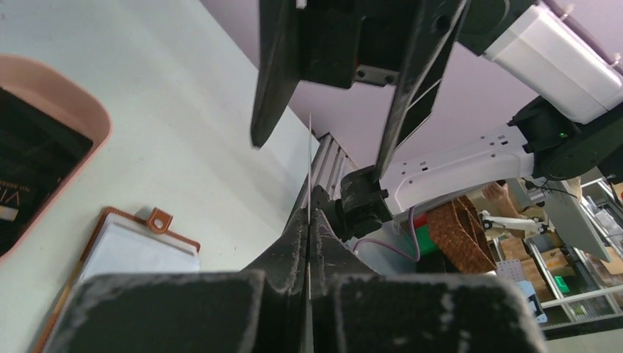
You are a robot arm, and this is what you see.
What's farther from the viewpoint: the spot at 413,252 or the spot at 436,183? The spot at 413,252
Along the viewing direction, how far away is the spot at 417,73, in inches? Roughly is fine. 6 in
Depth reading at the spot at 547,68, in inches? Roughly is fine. 12 in
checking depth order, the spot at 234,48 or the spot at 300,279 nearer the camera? The spot at 300,279
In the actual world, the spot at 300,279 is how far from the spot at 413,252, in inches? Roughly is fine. 33 in
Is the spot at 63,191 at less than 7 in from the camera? No
